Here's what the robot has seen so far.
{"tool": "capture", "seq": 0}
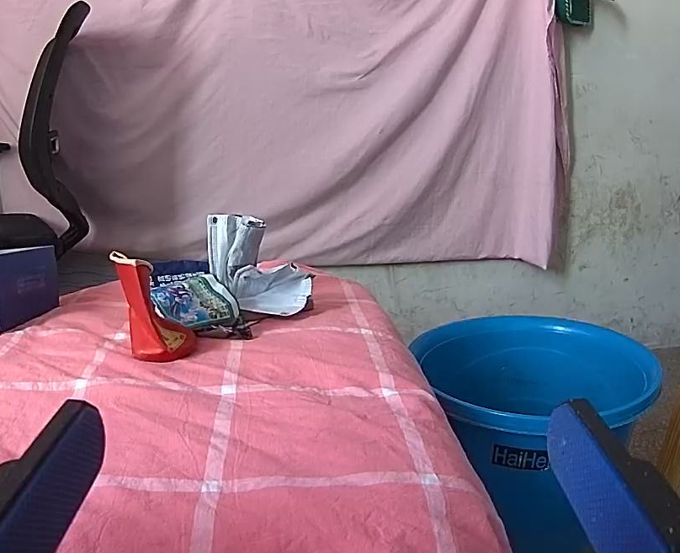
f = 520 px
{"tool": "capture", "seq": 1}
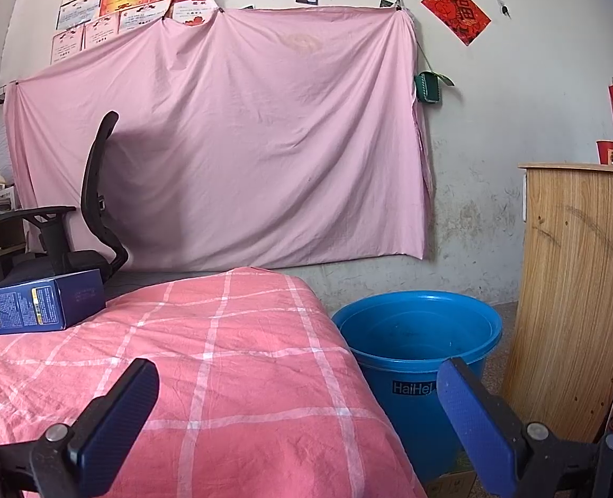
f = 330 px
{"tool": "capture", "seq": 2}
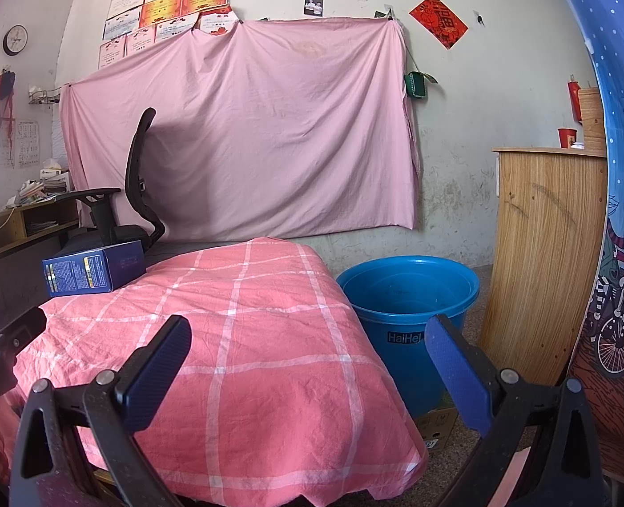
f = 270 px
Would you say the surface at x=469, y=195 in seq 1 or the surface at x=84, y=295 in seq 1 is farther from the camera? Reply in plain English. It's the surface at x=469, y=195 in seq 1.
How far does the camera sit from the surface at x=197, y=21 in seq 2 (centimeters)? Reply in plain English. The surface at x=197, y=21 in seq 2 sits about 96.4 cm away.
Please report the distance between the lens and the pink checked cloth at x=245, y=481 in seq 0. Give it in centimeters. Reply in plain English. 23.7 cm from the camera.
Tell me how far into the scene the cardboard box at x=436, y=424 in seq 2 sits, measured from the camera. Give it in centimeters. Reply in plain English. Roughly 47.1 cm from the viewpoint.
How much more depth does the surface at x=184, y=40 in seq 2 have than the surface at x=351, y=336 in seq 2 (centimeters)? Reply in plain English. The surface at x=184, y=40 in seq 2 is farther by 72.3 cm.
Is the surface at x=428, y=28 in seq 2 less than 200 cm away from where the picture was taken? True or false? True
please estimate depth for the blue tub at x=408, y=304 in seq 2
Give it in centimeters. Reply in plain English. It's roughly 60.7 cm from the lens.
